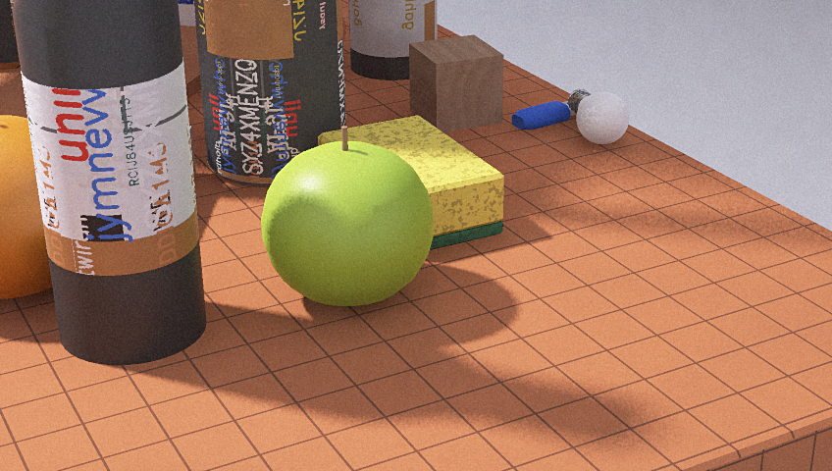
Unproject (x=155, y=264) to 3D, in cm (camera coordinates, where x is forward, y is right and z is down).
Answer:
(51.7, -10.0, 1.1)

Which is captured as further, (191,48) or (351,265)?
(191,48)

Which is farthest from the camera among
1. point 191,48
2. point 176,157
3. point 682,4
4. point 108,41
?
point 682,4

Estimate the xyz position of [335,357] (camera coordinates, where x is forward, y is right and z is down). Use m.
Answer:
(0.534, -0.032, 0.049)

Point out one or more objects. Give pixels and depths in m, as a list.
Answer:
- cube (456, 82): 0.744 m

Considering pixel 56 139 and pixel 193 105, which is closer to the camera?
pixel 56 139

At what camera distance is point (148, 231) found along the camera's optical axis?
51.0cm

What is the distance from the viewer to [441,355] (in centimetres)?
53.4

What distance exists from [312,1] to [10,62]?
0.266 m

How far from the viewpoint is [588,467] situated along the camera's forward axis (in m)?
0.466

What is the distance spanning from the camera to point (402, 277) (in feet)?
1.809

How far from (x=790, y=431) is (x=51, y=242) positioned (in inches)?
11.29

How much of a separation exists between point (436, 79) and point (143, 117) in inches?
10.80

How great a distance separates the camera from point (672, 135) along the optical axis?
2.898 m

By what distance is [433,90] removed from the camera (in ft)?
2.448

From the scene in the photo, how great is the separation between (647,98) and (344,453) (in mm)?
2724

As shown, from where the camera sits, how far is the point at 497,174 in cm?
62.1

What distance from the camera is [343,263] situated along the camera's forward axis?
536 millimetres
